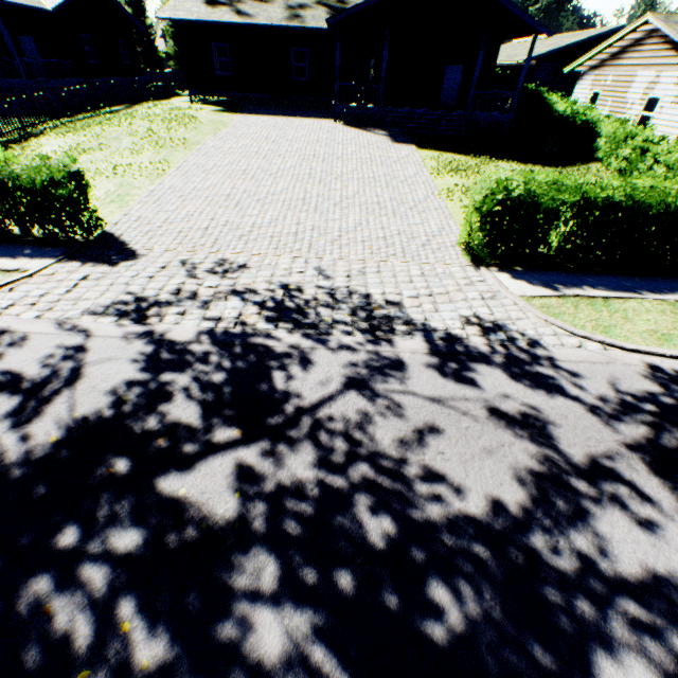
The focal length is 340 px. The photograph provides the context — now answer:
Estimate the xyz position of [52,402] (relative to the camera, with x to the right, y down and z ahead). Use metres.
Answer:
(-3.93, 0.87, 4.65)

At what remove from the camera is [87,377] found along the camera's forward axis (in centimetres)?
503

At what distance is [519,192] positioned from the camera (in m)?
7.52

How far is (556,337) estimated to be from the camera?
6.39 metres

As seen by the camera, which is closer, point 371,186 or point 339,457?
point 339,457

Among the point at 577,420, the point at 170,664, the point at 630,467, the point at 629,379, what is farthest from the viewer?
the point at 629,379

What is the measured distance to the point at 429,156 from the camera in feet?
52.6

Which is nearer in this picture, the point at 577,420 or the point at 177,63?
the point at 577,420

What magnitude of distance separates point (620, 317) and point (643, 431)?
3155mm

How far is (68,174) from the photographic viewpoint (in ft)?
26.4

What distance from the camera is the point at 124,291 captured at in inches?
270

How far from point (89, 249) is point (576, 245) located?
39.2 ft

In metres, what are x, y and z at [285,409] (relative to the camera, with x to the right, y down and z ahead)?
(-0.75, 0.99, 4.75)

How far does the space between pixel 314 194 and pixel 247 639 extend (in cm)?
1162

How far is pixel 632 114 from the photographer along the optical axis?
59.8 ft

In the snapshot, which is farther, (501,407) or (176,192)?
(176,192)

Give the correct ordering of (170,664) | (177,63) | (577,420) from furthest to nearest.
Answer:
(177,63) → (577,420) → (170,664)

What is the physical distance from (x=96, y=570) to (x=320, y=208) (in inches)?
399

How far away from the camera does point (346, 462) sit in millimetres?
4156

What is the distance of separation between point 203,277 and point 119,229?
3.84 metres

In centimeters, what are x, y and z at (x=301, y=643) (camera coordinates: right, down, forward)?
(-31, 255, 284)

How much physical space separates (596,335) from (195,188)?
40.0ft

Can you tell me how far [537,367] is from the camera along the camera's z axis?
5.71 metres
